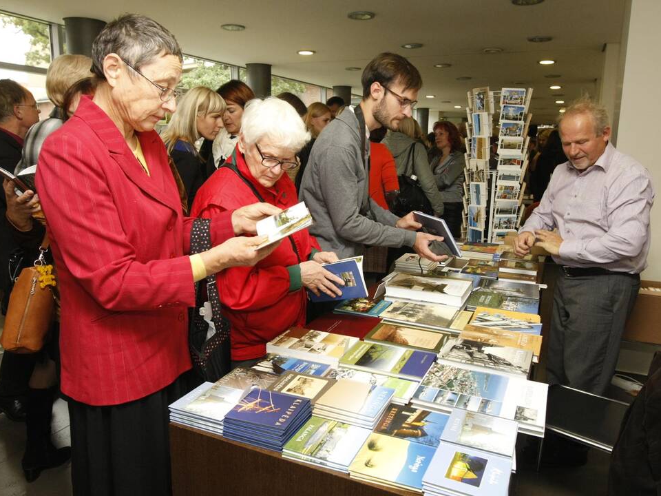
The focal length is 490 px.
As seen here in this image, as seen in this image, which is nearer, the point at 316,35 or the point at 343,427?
the point at 343,427

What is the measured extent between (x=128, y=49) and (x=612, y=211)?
2.12 m

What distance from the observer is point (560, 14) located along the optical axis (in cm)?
511

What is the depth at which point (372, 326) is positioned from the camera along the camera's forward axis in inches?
72.0

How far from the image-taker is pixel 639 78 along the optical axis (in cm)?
308

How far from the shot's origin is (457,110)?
16.9 metres

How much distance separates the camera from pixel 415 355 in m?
1.54

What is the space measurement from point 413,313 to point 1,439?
245 centimetres

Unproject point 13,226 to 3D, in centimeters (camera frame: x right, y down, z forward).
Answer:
(-135, -9, 211)

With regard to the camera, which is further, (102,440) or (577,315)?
(577,315)

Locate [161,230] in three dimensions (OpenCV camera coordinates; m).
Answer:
(-0.45, -0.05, 1.31)

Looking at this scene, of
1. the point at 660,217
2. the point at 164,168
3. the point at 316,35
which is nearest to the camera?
the point at 164,168

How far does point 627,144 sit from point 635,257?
123 centimetres

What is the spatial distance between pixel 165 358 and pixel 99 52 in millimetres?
811

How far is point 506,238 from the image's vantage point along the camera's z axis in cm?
369

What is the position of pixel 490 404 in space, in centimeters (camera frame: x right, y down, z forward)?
(41, 41, 125)

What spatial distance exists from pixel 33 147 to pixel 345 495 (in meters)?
1.86

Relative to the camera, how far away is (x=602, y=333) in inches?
93.8

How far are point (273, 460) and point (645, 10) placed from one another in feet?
11.2

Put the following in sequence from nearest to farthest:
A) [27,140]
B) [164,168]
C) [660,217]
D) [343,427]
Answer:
1. [343,427]
2. [164,168]
3. [27,140]
4. [660,217]

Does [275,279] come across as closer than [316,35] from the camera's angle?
Yes

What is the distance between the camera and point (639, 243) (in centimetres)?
218

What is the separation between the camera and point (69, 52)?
533cm
